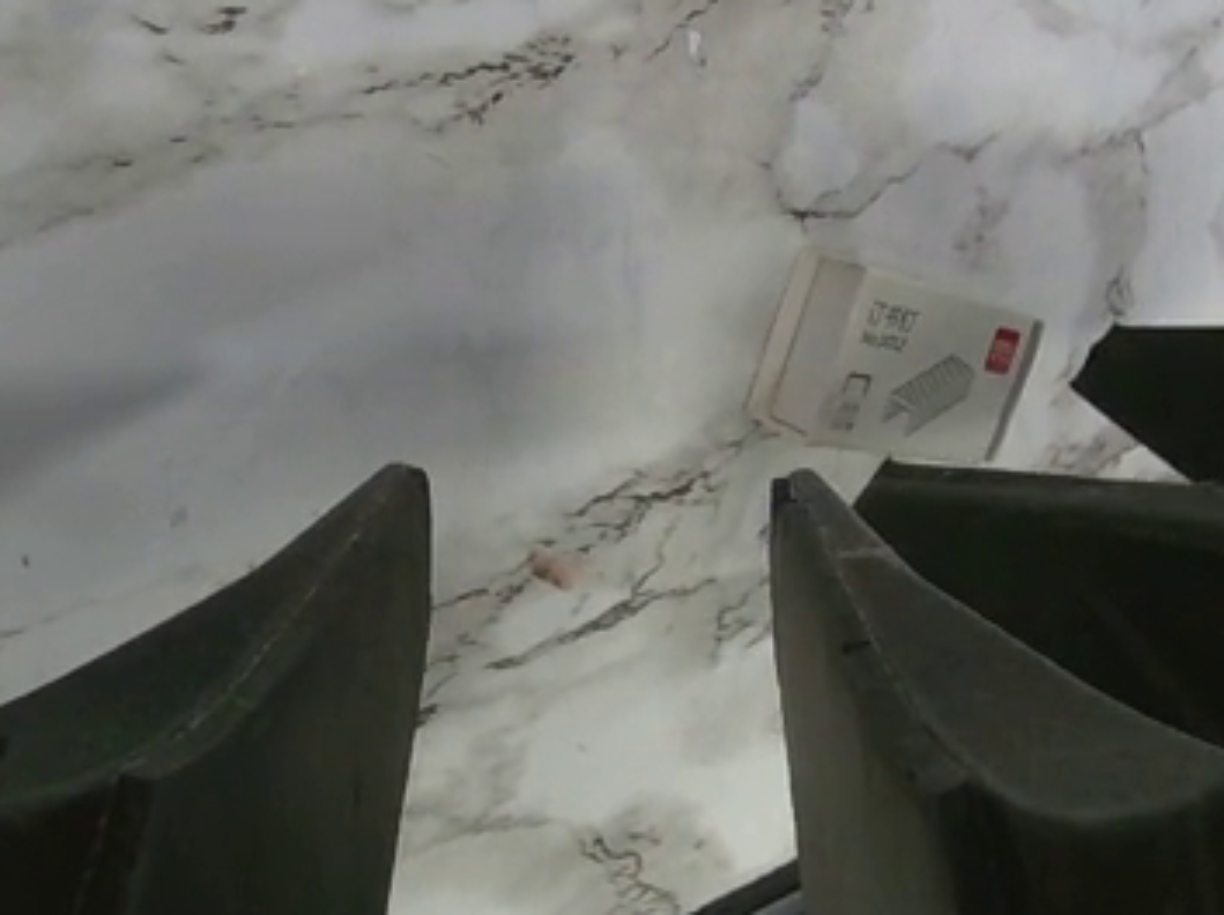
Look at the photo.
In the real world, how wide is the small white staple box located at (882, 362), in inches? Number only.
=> 1
